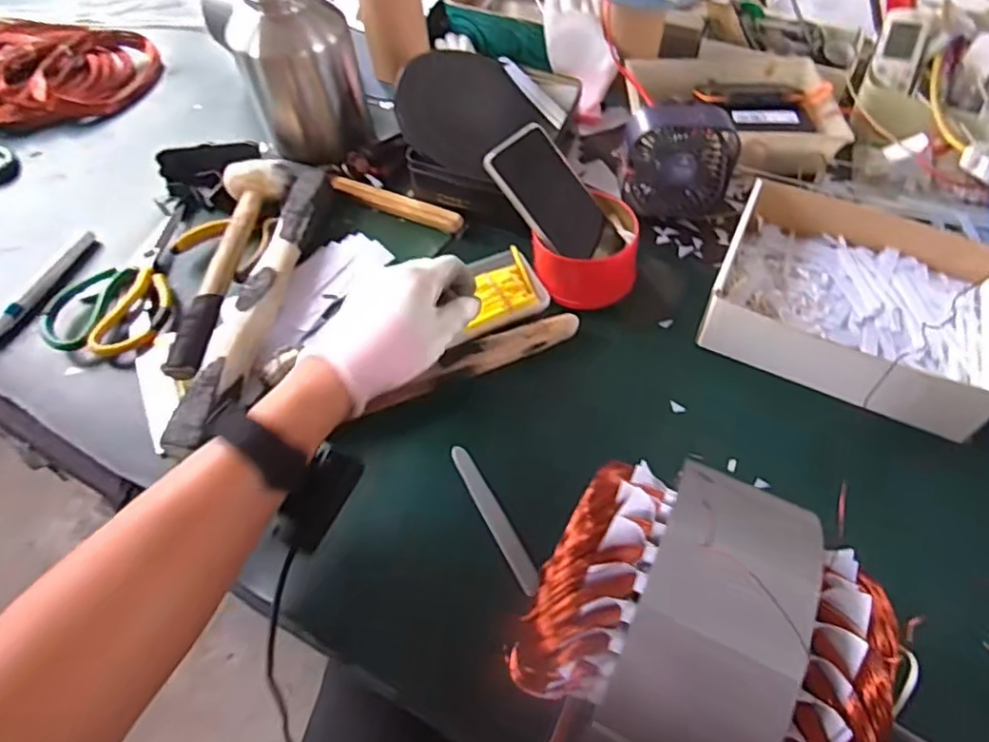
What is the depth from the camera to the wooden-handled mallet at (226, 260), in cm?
60.6
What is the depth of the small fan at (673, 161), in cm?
66.8
